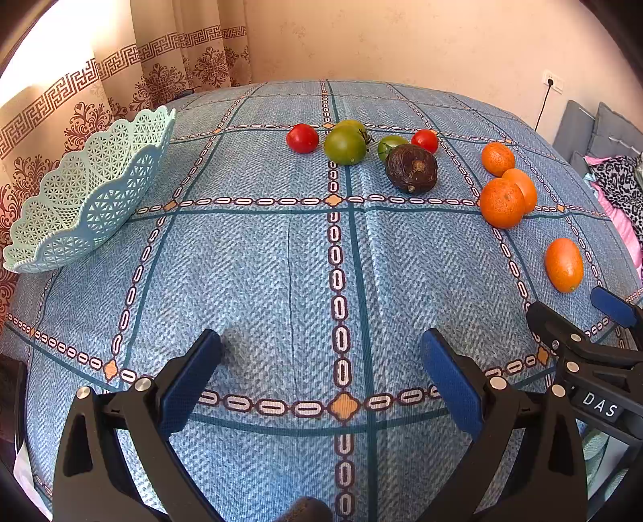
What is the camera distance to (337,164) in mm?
199

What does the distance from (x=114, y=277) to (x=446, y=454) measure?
0.729ft

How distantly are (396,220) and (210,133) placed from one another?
235 millimetres

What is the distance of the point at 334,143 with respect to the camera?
181 millimetres

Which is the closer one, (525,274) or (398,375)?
(398,375)

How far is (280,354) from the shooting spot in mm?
111

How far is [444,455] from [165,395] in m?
0.117

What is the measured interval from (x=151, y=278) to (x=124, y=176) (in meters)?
0.067

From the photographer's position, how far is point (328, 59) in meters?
0.790

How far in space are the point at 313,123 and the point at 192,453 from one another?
1.006 ft

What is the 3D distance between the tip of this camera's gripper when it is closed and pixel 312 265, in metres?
0.035

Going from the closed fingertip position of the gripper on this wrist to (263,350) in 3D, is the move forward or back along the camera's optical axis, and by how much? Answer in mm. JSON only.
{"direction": "back", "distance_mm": 19}

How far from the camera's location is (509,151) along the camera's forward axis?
0.592ft

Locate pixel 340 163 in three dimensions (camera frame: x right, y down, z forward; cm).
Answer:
(1.8, -8.2, 19.1)

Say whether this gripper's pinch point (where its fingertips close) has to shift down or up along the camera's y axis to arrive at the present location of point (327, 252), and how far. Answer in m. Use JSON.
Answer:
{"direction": "up", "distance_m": 0.041}

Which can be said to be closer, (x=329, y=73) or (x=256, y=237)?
(x=256, y=237)

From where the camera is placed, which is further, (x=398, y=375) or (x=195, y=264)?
(x=195, y=264)

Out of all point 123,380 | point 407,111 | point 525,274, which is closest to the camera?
point 123,380

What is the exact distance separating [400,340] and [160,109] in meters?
0.293

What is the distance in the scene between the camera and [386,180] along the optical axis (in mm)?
187

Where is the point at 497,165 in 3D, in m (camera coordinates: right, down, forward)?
(0.178, -0.098, 0.185)

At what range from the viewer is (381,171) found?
19.4 cm

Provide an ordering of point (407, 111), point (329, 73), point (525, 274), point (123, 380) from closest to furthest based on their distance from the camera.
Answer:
1. point (123, 380)
2. point (525, 274)
3. point (407, 111)
4. point (329, 73)

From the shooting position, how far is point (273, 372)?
10.5 centimetres

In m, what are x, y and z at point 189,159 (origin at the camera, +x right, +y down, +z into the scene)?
(-0.133, -0.108, 0.214)

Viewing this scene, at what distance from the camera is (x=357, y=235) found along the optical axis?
151 millimetres

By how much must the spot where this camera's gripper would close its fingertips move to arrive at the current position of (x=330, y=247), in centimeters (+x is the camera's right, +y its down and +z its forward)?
(0.7, -4.4, 1.6)
